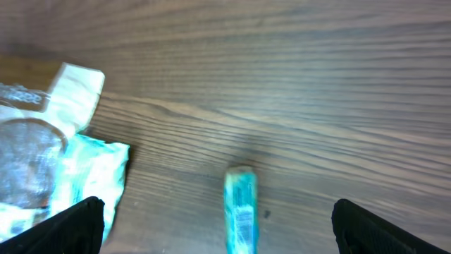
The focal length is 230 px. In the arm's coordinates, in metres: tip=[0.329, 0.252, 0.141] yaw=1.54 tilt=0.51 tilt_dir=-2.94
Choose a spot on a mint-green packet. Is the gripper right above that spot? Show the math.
Mint-green packet: pixel (240, 183)
Going straight down, the gripper lands at: (238, 176)
Offset right in the image ~ 0.002 m
Offset up in the image ~ -0.006 m
Image right, in the arm's axes = (cos(yaw), sin(yaw)) = (cos(1.54), sin(1.54)) = (0.031, 1.000)
Image up, in the arm's axes = (-sin(yaw), cos(yaw)) = (-1.000, 0.031)
Move = offset right * image right + offset up * image up = 0.002 * (0.031, 1.000) + (-0.006) * (-1.000, 0.031) = (0.006, 0.002) m
Target = tip + move = (0.329, 0.252) + (0.006, 0.002) = (0.335, 0.254) m
Length of the move = sqrt(0.006**2 + 0.002**2) = 0.006 m
Lined up (within 0.02 m)? 0.006 < 0.02, so yes
